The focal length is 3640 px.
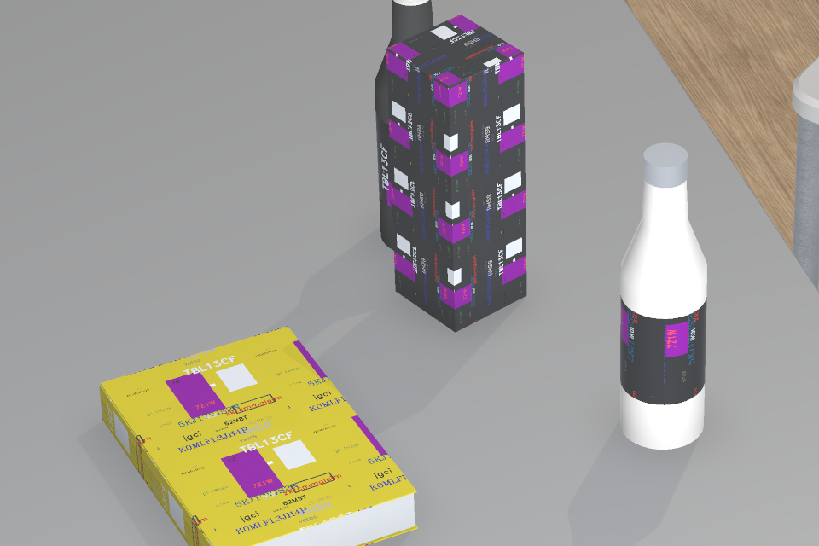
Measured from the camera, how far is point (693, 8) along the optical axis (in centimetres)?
468.5

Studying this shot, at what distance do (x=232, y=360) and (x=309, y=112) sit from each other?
1.252 feet

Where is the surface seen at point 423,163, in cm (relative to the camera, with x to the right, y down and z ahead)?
(1.0, -8.0, 263.9)

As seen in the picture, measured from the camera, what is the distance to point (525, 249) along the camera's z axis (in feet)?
8.883

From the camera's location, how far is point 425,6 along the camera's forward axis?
2.675 metres

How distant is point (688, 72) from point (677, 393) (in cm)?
204.5

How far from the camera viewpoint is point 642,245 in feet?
8.190

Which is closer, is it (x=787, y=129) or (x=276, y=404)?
(x=276, y=404)

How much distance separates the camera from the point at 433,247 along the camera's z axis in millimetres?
2674

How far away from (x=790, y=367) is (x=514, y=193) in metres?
0.238

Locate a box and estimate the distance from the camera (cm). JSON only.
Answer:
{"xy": [457, 171], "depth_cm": 261.9}

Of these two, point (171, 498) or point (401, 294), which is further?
point (401, 294)

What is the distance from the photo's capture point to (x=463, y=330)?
270.1 cm

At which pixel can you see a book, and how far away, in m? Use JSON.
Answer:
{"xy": [257, 449], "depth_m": 2.539}

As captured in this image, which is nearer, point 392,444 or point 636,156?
point 392,444

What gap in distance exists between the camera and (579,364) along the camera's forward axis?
8.735 ft

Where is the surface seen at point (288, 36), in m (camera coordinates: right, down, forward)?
(-0.101, -0.198, 3.045)

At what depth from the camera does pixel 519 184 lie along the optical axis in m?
2.670

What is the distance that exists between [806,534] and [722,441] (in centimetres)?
11.7
